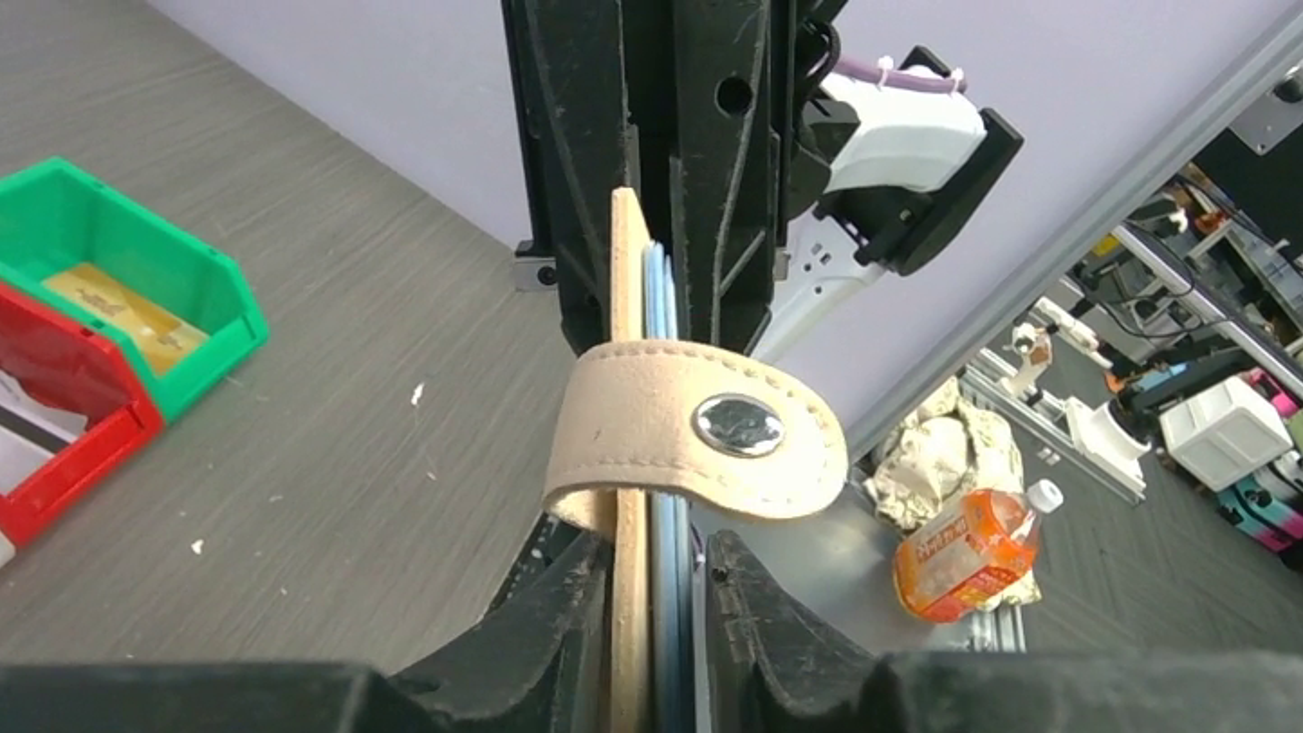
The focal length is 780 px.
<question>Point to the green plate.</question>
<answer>No green plate in view</answer>
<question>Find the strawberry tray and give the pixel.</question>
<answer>Not found</answer>
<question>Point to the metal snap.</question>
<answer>(726, 436)</answer>
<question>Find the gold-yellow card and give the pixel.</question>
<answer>(121, 304)</answer>
